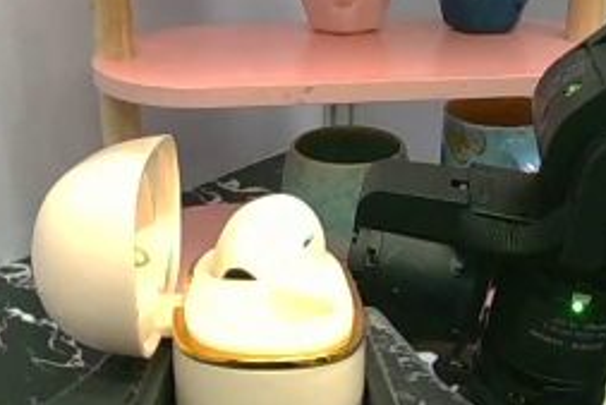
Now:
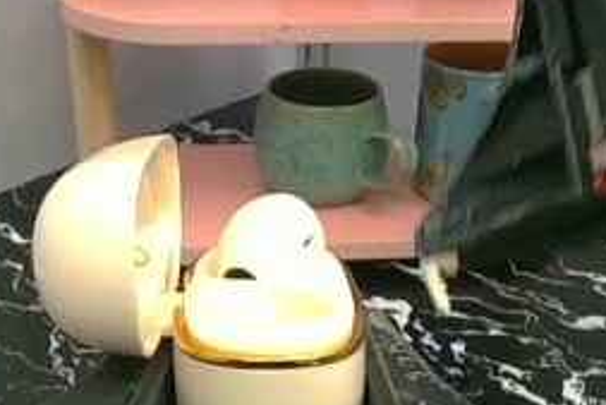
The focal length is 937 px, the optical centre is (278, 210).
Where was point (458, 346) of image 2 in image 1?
hidden
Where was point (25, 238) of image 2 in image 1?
hidden
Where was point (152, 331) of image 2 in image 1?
on the gripper
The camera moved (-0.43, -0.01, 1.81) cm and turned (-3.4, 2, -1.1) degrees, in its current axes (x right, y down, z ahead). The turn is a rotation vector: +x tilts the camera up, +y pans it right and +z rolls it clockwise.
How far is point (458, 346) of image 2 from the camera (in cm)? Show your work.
Match in image 1: hidden, so can't triangulate
Estimated depth ~ 62.7 cm
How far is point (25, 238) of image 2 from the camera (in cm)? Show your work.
Match in image 1: hidden, so can't triangulate
Estimated depth ~ 74.2 cm
